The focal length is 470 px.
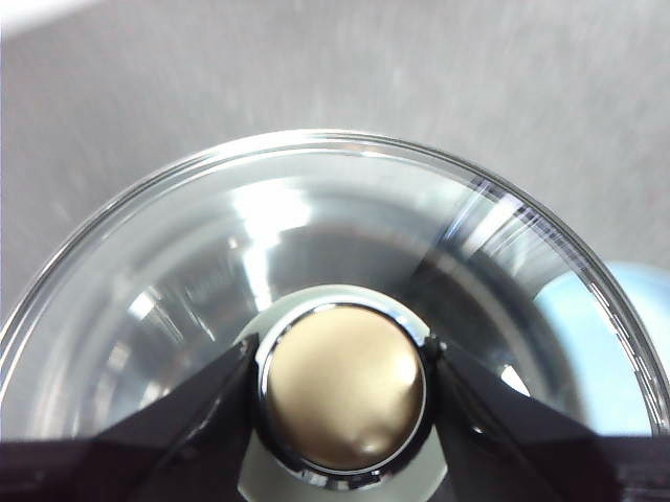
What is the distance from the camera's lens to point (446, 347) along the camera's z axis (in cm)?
11.8

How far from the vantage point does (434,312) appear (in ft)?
0.676

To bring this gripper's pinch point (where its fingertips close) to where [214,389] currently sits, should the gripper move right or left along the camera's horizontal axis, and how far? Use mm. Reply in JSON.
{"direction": "left", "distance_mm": 26}

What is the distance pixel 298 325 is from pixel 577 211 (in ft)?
1.298

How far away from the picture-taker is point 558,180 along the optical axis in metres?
0.451

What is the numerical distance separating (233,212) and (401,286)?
80mm

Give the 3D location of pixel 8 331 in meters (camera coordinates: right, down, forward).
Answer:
(-0.118, 0.028, 0.169)

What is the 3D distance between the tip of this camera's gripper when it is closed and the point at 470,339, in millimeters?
86

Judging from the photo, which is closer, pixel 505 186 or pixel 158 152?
pixel 505 186

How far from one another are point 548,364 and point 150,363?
0.534 feet

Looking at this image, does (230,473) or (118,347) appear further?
(118,347)

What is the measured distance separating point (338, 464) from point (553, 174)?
16.65 inches

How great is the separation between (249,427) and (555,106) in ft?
1.619

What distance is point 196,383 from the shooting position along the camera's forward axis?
100 mm

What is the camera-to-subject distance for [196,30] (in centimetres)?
52.2

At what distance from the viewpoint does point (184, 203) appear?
19.6 centimetres

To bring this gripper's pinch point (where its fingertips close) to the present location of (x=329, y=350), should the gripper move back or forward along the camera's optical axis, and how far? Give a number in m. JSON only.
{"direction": "back", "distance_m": 0.022}

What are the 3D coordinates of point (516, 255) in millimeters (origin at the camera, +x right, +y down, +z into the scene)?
(70, 2, 193)

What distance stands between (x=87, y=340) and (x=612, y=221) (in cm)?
42.6

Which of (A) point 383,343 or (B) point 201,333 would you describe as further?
(B) point 201,333

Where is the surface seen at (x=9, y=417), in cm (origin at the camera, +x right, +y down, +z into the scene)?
(-11.8, 5.9, 16.8)

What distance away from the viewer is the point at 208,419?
0.087 metres

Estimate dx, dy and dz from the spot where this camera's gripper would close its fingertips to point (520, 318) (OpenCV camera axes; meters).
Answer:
(0.072, 0.000, 0.059)

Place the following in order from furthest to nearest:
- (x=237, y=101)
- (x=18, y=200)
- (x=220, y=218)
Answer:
(x=237, y=101) → (x=18, y=200) → (x=220, y=218)

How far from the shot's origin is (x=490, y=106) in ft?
1.615

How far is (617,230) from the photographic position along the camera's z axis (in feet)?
1.402

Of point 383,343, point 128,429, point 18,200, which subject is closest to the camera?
point 128,429
